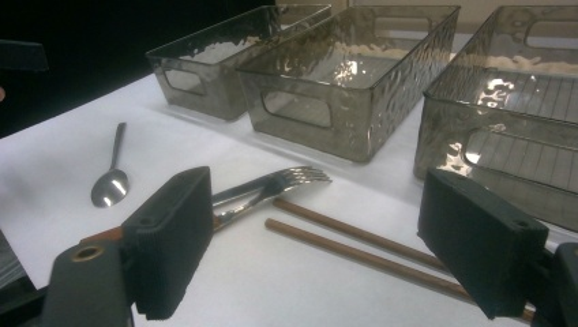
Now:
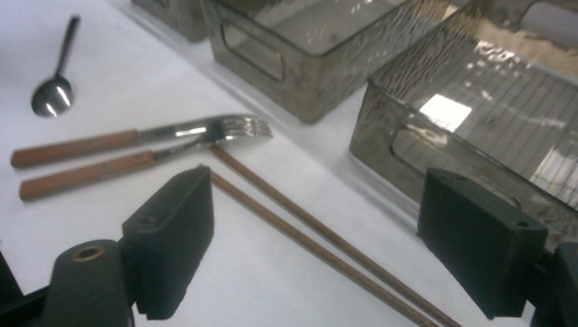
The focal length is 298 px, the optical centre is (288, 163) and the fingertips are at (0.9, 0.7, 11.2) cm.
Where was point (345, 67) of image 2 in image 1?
[387, 102]
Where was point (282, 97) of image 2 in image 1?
[332, 143]
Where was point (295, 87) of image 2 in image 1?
[345, 129]
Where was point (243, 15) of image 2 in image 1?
[284, 77]
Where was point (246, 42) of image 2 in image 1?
[288, 103]
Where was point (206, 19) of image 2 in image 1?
[245, 95]
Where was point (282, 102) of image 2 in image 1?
[331, 150]
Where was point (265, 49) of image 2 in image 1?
[309, 102]
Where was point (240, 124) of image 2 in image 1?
[293, 175]
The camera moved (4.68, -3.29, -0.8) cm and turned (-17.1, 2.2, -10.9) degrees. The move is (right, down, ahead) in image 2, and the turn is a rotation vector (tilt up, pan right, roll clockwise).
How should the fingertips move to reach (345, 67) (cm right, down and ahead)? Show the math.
In image 1: (387, 102)
Lens distortion: small
Without the rotation = (387, 102) rotated by (17.1, -2.2, 10.9) degrees = (404, 24)
Shift in x = 404 - 345 = 59 px
Pixels from centre = 404 - 288 = 116 px
Depth = (focal length × move right - pixels from centre × move ahead) / shift = (298 × 4.68 - 116 × (-0.8)) / 59 = (1394.64 - (-92.8)) / 59 = 1487.44 / 59 = 25.2 cm
Right of the camera = (x - centre x) × depth / focal length = (345 - 288) × 25.2 / 298 = 4.8 cm
Down from the camera = (y - centre y) × depth / focal length = (67 - 163) × 25.2 / 298 = -8.1 cm
From the fingertips = (right, down, depth) - fingertips = (4.8, -8.1, 25.2) - (0.9, 0.7, 11.2) = (3.9, -8.8, 14.0) cm
Would closing now pinch that exact spot? no
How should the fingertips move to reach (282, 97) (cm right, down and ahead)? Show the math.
In image 1: (332, 143)
Lens distortion: small
Without the rotation = (332, 143) rotated by (17.1, -2.2, 10.9) degrees = (335, 58)
Shift in x = 335 - 282 = 53 px
Pixels from centre = 335 - 288 = 47 px
Depth = (focal length × move right - pixels from centre × move ahead) / shift = (298 × 4.68 - 47 × (-0.8)) / 53 = (1394.64 - (-37.6)) / 53 = 1432.24 / 53 = 27.0 cm
Right of the camera = (x - centre x) × depth / focal length = (282 - 288) × 27.0 / 298 = -0.5 cm
Down from the camera = (y - centre y) × depth / focal length = (97 - 163) × 27.0 / 298 = -6.0 cm
From the fingertips = (right, down, depth) - fingertips = (-0.5, -6.0, 27.0) - (0.9, 0.7, 11.2) = (-1.4, -6.7, 15.8) cm
Would closing now pinch that exact spot? no
